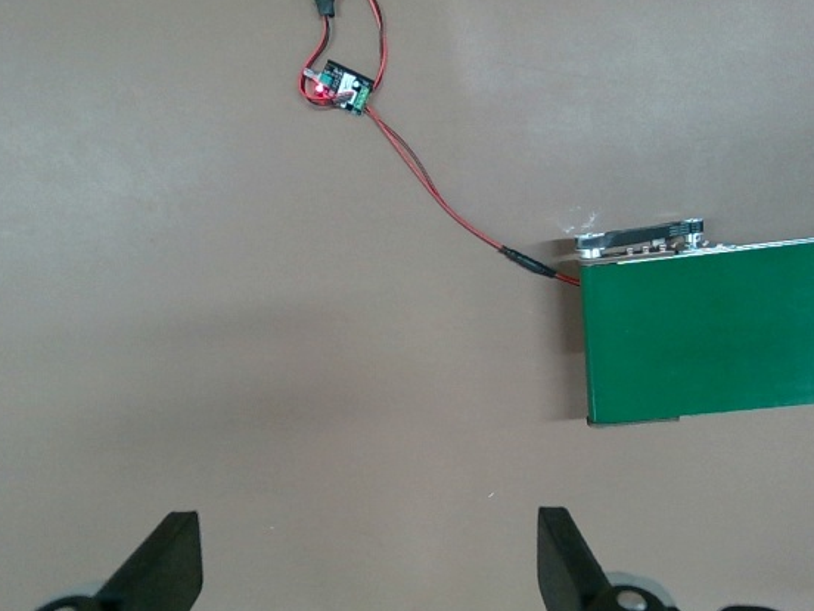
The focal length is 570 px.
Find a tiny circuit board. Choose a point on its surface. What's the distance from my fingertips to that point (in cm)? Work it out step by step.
Where the fingertips would meet: at (372, 522), depth: about 16.4 cm
Tiny circuit board: at (347, 86), depth: about 54.0 cm
Ahead = object depth - fingertip depth = 54.0 - 16.4 = 37.6 cm
Right of the fingertips: about -4.8 cm
Down from the fingertips: about -27.0 cm
Total distance = sqrt(ahead^2 + right^2 + down^2) = sqrt(37.6^2 + (-4.8)^2 + (-27.0)^2) = 46.5 cm
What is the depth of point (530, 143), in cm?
55.1
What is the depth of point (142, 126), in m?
0.565
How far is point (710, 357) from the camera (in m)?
0.508
